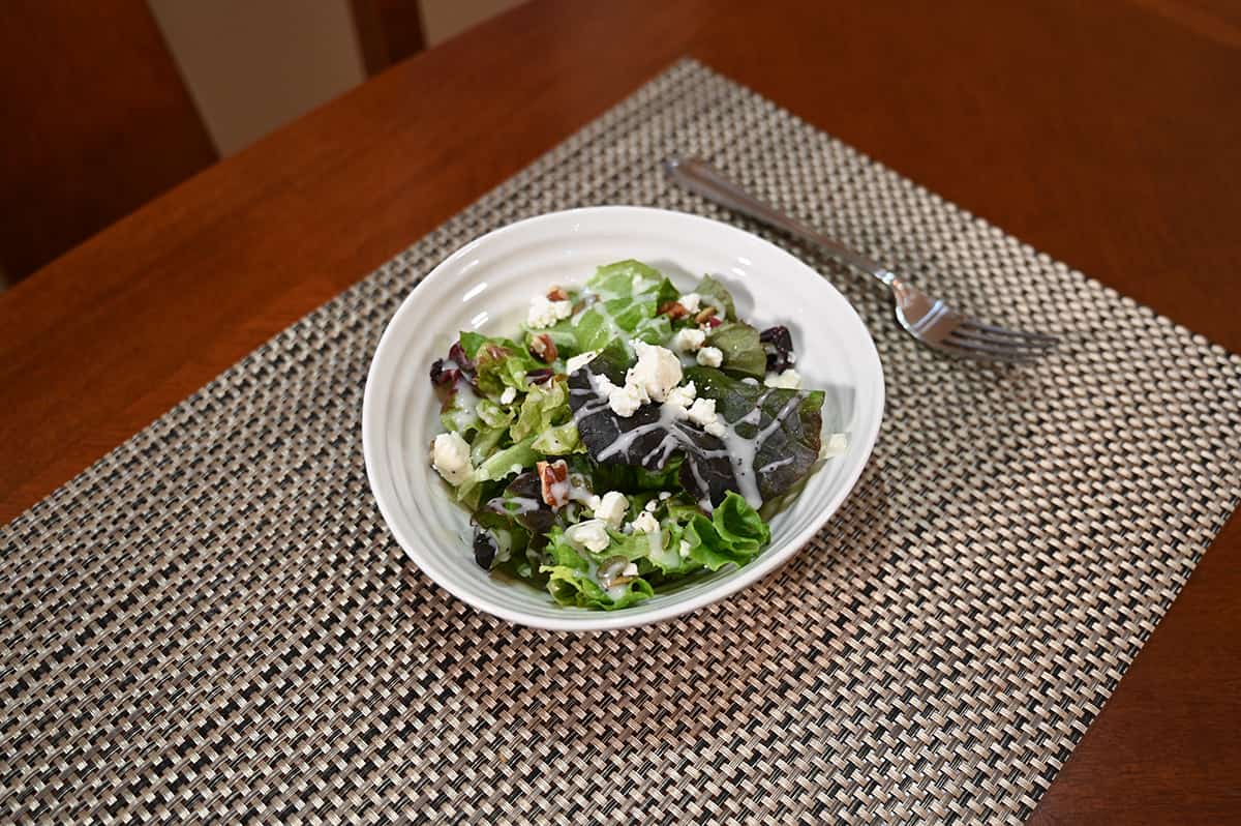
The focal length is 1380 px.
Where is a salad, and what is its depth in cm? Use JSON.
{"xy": [625, 436], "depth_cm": 46.2}
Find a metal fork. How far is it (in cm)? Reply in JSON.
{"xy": [906, 296], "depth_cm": 57.6}
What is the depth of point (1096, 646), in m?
0.479
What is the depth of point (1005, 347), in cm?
56.1
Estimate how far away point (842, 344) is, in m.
0.509
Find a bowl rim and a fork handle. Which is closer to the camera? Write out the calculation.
Bowl rim: at (633, 611), depth ≈ 44.3 cm
Fork handle: at (763, 211), depth ≈ 60.1 cm
Comparison: 44.3 < 60.1
Answer: bowl rim
